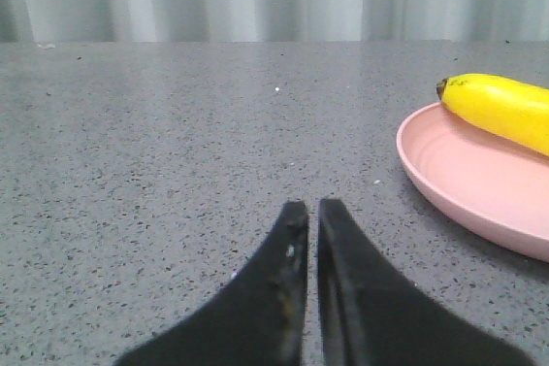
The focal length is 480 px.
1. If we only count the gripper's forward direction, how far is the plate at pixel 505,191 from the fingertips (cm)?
approximately 16.7 cm
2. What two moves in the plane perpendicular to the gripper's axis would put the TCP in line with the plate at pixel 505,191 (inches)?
4.9 in right and 2.9 in down
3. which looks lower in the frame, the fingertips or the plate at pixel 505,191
the fingertips
